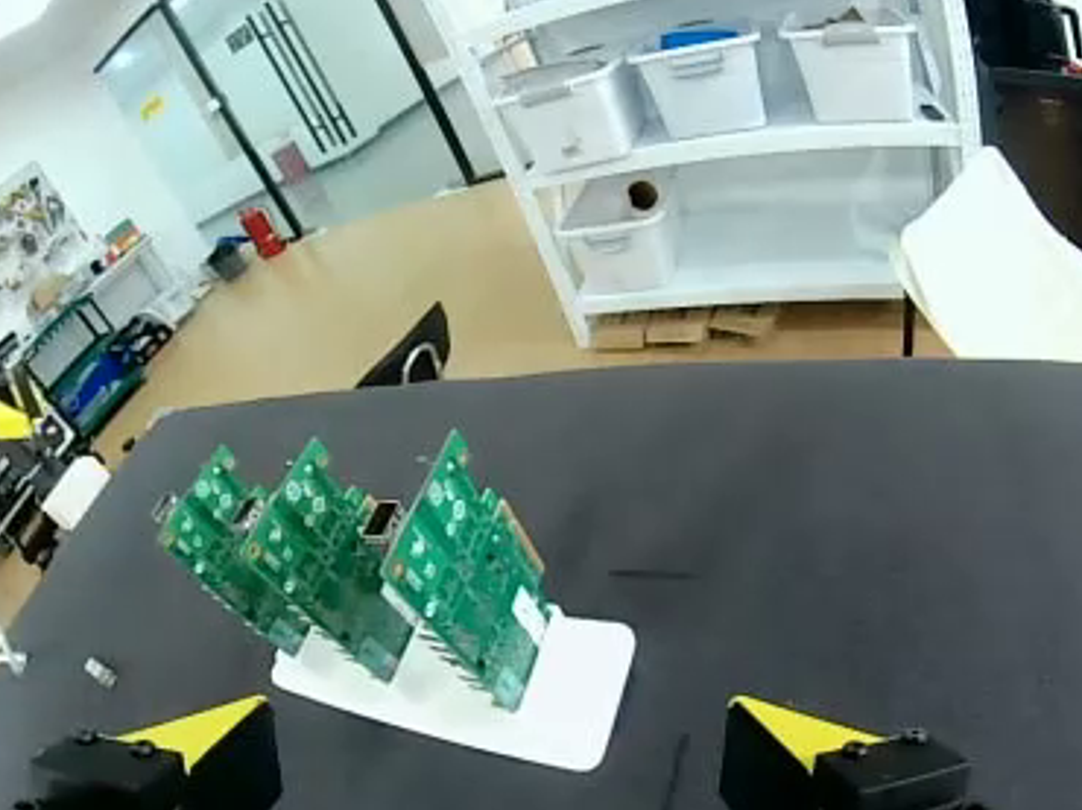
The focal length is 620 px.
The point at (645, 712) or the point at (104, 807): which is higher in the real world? It's the point at (104, 807).
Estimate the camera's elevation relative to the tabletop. The camera is at 27.2 centimetres.
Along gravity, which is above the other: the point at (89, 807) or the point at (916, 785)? The point at (89, 807) is higher.
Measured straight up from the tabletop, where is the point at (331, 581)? It's 9.6 centimetres up.
